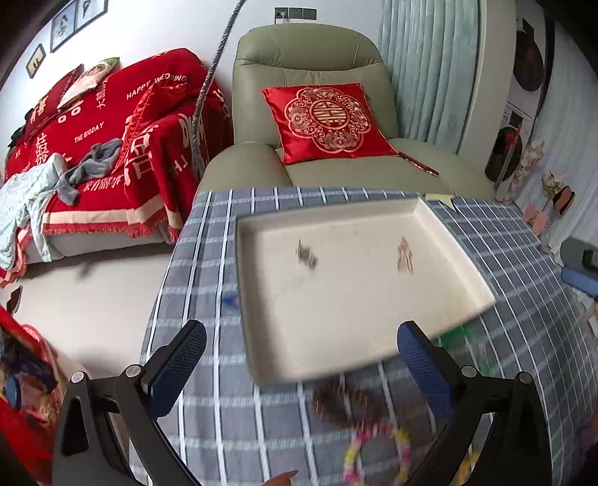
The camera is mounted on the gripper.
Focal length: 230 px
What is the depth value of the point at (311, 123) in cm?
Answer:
69.3
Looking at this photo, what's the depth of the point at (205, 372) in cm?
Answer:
19.0
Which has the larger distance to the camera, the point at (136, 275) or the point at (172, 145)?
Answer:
point at (136, 275)
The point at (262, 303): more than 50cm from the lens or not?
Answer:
No
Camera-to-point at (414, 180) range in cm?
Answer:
61.0
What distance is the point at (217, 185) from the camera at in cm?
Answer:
49.7
